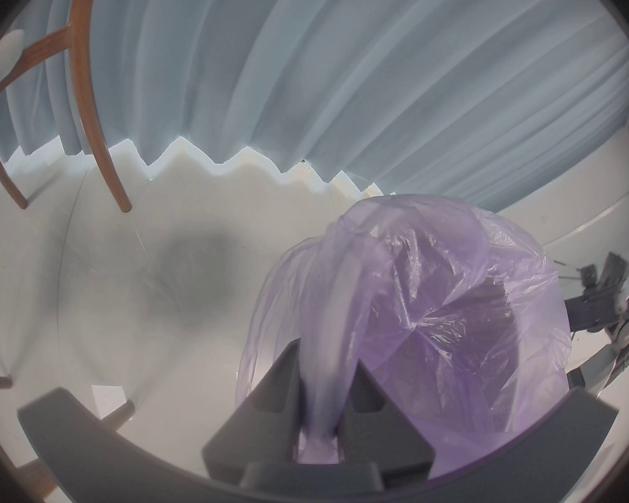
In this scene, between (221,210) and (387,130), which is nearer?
(221,210)

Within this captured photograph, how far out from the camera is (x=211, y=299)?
36.9 cm

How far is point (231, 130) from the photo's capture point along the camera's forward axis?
38.5 cm

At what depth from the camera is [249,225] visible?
1.566 ft

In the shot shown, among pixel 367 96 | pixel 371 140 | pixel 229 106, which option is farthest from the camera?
pixel 371 140

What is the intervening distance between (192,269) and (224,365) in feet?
0.70

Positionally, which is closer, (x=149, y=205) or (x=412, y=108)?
(x=149, y=205)

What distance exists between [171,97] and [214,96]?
9.6 cm

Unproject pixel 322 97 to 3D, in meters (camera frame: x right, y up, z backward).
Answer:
(0.019, 0.353, -0.354)

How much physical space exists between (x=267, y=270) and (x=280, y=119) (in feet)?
1.31

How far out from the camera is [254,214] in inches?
19.51

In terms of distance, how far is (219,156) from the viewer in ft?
1.44

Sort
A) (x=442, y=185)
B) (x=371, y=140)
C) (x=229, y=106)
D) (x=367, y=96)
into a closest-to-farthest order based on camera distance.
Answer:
(x=229, y=106) < (x=367, y=96) < (x=371, y=140) < (x=442, y=185)

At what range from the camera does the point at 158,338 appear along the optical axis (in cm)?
28.1

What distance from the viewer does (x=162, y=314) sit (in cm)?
30.4

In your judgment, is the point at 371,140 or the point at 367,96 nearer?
the point at 367,96

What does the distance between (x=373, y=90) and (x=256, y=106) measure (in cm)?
30.5

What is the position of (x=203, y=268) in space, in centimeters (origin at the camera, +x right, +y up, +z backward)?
(-24.6, -4.0, -38.1)

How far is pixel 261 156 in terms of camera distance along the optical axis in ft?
1.89

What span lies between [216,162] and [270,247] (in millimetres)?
287

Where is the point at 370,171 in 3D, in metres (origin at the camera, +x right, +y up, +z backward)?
(0.221, 0.311, -0.682)

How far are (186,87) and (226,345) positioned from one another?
0.59m

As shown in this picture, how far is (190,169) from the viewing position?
430 mm
